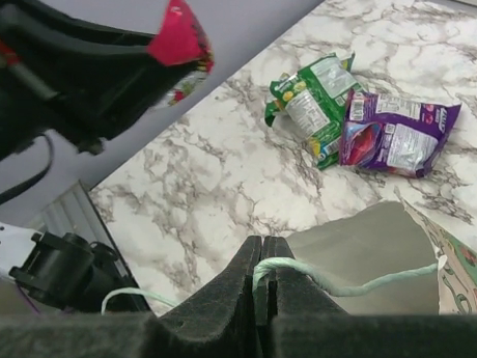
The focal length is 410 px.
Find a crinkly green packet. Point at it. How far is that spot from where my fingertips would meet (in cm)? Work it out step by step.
Where the fingertips would meet: at (264, 243), depth ≈ 14.9 cm
Crinkly green packet: at (312, 94), depth ≈ 59.3 cm
Ahead = object depth − fingertip depth = 59.3 − 14.9 = 44.4 cm
Right of the fingertips ≈ 5.0 cm
Down from the fingertips ≈ -16.0 cm
Straight-line distance = √(ahead² + right² + down²) = √(44.4² + 5.0² + (-16.0)²) = 47.5 cm
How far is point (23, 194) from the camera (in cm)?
75.2
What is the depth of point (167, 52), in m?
0.284
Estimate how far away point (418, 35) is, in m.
0.700
